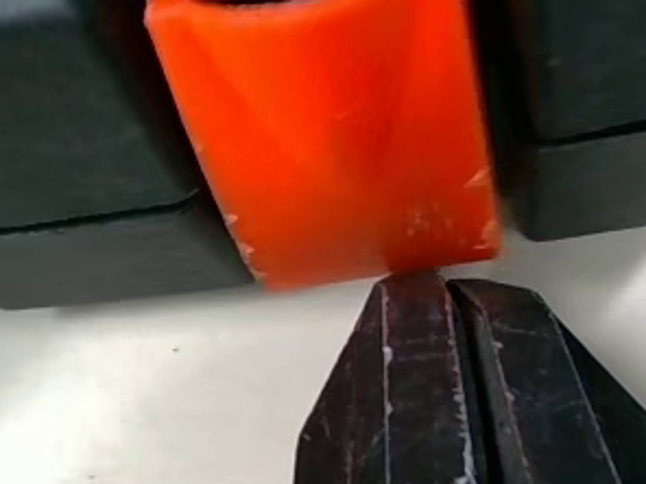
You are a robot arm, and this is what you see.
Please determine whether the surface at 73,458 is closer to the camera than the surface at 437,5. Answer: No.
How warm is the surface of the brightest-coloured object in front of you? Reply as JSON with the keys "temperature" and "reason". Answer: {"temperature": null, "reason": "I can't tell how warm it is from a photo."}
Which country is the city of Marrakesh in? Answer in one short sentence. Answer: Marrakesh is in Morocco.
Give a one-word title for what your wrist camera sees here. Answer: Close-up
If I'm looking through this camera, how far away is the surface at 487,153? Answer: Roughly 8.7 cm from the viewpoint.
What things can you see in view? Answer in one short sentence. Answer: I can see a scuffed orange-red block-like object, dark blocky shapes on both sides of it, worn black gripper fingers and a pale surface.
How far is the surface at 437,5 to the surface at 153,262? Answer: It's about 5.0 cm.
